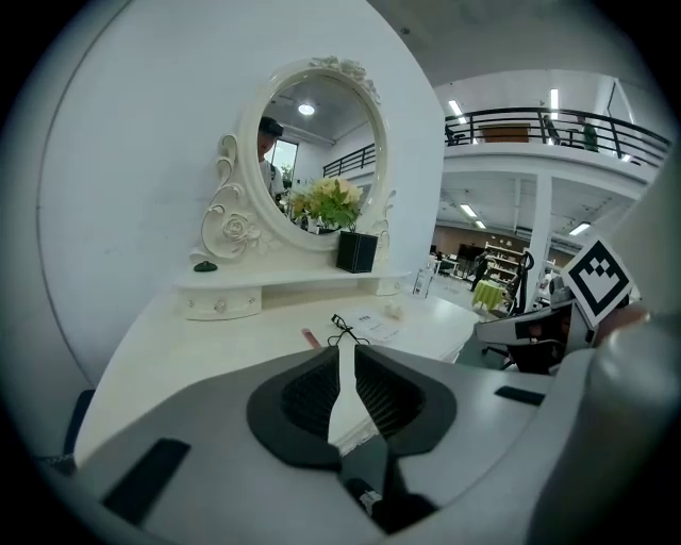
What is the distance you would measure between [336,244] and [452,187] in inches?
161.21

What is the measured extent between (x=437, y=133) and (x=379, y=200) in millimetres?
838

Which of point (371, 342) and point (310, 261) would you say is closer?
point (371, 342)

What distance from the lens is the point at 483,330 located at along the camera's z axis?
0.523 ft

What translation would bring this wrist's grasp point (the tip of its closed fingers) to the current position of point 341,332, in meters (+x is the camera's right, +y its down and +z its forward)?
(-0.009, 0.084, 0.225)

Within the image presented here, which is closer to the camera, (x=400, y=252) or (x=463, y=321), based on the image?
(x=463, y=321)

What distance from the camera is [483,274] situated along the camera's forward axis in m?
3.567

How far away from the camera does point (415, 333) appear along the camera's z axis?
36.1 cm

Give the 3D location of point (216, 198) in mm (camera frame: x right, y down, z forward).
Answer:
(-301, -172, 311)

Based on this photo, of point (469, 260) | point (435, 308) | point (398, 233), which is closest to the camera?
point (435, 308)

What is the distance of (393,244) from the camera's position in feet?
2.389

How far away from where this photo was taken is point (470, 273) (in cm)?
395.4

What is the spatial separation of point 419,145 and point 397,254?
612 millimetres

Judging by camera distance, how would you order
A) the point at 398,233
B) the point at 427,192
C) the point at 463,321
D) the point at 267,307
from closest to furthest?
1. the point at 267,307
2. the point at 463,321
3. the point at 398,233
4. the point at 427,192

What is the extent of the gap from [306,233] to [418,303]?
456mm

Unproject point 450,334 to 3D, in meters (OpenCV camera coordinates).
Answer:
(0.293, 0.176, 0.366)

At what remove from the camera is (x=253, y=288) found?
1.062ft

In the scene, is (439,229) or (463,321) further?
(439,229)

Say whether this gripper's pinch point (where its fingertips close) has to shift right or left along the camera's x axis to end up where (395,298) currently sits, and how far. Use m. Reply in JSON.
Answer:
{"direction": "right", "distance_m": 0.191}

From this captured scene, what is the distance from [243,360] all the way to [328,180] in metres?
0.407

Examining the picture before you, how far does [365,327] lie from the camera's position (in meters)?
0.363

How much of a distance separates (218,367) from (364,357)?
0.243m

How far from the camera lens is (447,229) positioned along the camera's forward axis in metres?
4.230

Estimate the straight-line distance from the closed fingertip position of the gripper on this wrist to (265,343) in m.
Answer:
0.229

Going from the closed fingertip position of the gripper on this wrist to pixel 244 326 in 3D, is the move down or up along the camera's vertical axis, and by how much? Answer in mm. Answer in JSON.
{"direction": "down", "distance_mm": 65}

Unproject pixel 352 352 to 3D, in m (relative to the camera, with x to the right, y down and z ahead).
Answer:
(0.021, 0.156, 0.279)

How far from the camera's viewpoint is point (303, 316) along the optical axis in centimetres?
37.5
